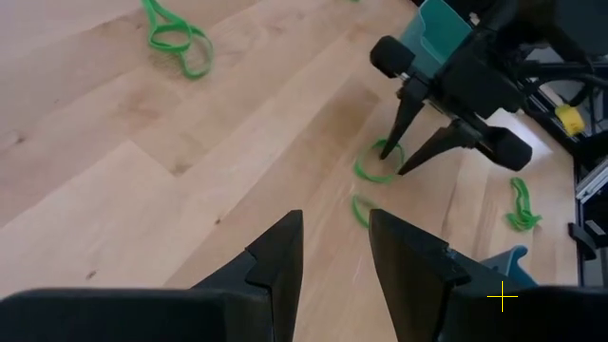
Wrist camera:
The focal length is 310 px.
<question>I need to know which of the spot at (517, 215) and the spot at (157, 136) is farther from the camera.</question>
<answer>I think the spot at (517, 215).</answer>
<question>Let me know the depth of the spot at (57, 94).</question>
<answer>Roughly 22.0 centimeters from the viewpoint.</answer>
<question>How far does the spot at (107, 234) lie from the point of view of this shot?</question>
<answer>Roughly 19.9 centimeters from the viewpoint.</answer>
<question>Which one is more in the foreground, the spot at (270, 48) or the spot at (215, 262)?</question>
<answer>The spot at (215, 262) is nearer the lens.</answer>
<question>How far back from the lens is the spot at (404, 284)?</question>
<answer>It's roughly 7.7 centimeters from the lens.</answer>
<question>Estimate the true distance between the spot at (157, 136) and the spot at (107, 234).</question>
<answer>Close to 8.1 centimeters.</answer>
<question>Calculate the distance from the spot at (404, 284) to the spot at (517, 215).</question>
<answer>I'd say 43.4 centimeters.</answer>
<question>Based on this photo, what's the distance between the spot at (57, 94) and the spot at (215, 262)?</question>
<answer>~16.7 centimeters</answer>
